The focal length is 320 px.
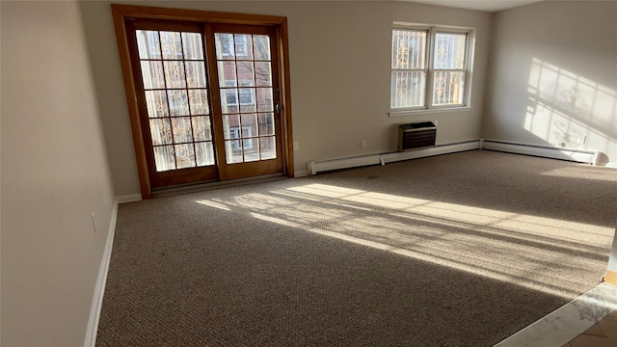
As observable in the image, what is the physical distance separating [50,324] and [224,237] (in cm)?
156

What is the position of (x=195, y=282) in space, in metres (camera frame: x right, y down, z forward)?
(-0.73, 0.71, 2.04)

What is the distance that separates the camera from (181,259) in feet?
7.66

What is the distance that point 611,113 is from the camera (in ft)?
14.8

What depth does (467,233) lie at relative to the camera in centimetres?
264

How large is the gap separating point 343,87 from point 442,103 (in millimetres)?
2265

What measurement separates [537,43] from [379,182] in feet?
12.1

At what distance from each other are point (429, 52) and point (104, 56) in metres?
4.68

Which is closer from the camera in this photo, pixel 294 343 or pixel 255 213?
pixel 294 343

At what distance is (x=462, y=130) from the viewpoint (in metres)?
5.93

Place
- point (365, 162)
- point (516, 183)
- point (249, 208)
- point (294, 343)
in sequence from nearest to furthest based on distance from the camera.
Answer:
1. point (294, 343)
2. point (249, 208)
3. point (516, 183)
4. point (365, 162)

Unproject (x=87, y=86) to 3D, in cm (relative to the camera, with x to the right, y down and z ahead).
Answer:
(-199, -79, 285)

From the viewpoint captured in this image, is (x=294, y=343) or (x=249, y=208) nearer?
(x=294, y=343)

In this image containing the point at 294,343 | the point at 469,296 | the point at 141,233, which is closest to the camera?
the point at 294,343

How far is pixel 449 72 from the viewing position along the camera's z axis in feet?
18.6

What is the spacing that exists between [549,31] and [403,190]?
12.3 ft

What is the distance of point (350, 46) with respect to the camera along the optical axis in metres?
4.53

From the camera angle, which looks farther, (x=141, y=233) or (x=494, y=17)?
(x=494, y=17)

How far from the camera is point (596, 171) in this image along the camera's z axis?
438 centimetres

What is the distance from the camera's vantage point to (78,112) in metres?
2.28

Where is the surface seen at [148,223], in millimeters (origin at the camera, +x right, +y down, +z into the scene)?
(-1511, 470, 3002)

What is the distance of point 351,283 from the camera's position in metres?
1.99

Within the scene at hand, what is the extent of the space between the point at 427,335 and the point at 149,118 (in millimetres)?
3540
